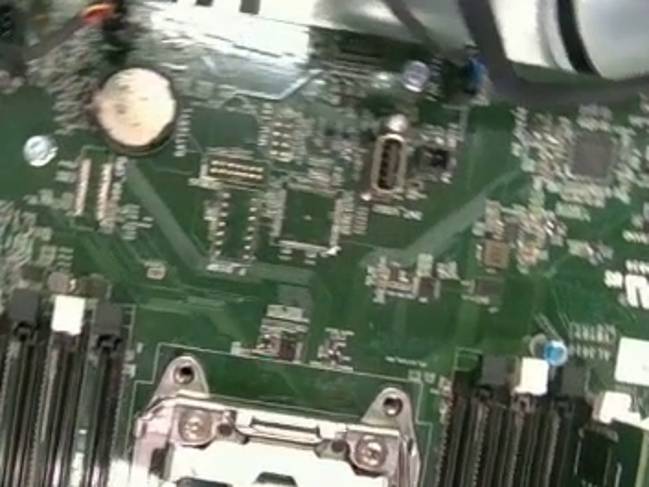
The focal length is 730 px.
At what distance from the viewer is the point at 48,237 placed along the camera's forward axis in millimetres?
186

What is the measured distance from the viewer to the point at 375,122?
0.200 m

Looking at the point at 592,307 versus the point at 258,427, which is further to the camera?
the point at 592,307

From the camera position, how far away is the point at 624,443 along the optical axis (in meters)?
0.178

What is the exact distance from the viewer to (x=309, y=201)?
19.7cm

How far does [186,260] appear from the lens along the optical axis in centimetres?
19.1

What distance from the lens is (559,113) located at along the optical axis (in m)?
0.208

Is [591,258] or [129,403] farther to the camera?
[591,258]

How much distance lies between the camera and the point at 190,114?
0.633ft

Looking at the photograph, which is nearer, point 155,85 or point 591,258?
point 155,85

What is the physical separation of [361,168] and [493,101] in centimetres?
4.0

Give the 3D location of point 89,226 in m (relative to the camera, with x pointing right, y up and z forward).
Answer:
(-0.062, 0.004, 0.188)

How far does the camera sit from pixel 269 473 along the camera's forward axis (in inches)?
7.31

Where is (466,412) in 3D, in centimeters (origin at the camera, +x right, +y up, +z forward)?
(3.7, -4.5, 19.6)

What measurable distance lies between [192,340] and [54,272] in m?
0.040

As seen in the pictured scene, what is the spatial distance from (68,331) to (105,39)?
0.254ft

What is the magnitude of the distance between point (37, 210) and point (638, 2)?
18.2cm
